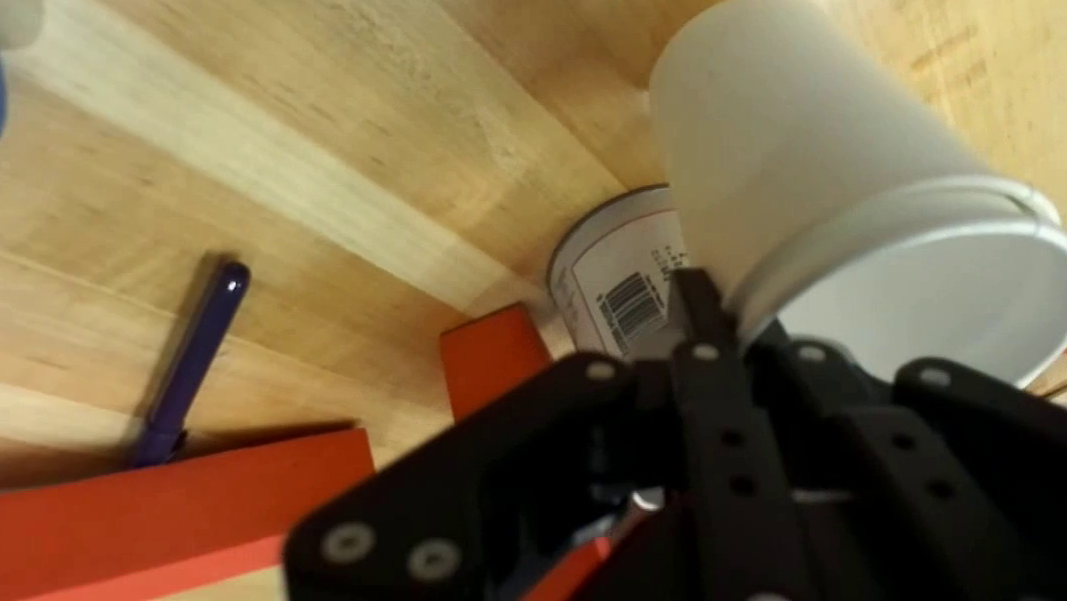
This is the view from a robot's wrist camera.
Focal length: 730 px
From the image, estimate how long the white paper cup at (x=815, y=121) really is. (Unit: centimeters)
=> About 12.8 cm, I think.
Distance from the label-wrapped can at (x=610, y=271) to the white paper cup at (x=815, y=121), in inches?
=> Looks like 4.0 in.
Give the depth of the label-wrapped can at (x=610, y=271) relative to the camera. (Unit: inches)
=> It's roughly 9.7 in from the lens.
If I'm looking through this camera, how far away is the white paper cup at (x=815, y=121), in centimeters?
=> Roughly 16.1 cm.
